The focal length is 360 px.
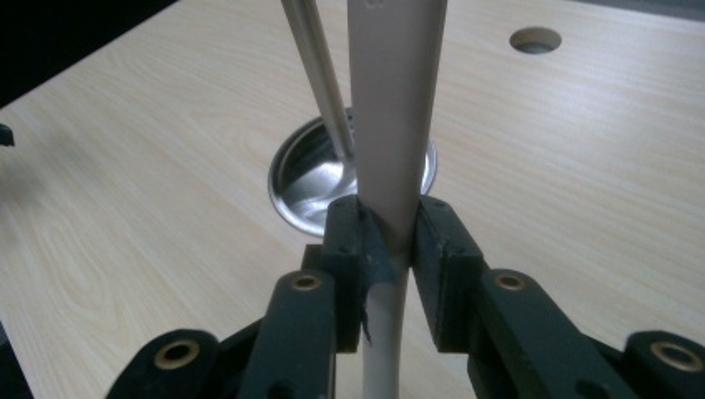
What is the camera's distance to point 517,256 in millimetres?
251

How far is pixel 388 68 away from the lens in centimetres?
6.9

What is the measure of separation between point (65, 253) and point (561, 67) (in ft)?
1.613

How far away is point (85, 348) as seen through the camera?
26.8cm

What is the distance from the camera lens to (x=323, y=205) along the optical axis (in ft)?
0.983

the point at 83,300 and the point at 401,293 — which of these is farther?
the point at 83,300

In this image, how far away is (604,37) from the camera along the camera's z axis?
0.355m

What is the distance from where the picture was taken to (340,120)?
0.903 ft

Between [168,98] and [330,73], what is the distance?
274 mm

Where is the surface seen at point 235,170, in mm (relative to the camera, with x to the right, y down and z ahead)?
(-110, -29, 344)

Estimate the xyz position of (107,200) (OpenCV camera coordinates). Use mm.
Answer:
(-239, 0, 352)

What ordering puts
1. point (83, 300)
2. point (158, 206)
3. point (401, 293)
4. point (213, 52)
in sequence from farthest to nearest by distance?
point (213, 52) > point (158, 206) > point (83, 300) > point (401, 293)

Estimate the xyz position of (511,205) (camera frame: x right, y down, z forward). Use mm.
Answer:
(122, 4, 274)

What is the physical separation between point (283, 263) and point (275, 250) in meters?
0.014

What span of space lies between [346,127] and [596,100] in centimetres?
22.2

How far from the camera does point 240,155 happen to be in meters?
0.354

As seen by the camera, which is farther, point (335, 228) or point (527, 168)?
point (527, 168)

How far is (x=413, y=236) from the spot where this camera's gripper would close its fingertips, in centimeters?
1.3

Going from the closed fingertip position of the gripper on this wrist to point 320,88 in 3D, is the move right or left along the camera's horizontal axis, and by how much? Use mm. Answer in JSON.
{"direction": "left", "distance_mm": 31}

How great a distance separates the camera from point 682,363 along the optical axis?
0.180 ft

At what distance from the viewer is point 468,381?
212 mm

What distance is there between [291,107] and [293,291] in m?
0.337

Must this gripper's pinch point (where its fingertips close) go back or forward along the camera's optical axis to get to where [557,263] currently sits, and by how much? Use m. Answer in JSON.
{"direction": "forward", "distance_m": 0.131}

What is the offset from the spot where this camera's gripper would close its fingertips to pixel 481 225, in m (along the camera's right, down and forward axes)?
(0.088, 0.010, 0.157)

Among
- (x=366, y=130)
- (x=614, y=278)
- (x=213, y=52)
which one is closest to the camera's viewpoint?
(x=366, y=130)

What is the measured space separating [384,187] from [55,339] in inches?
12.69
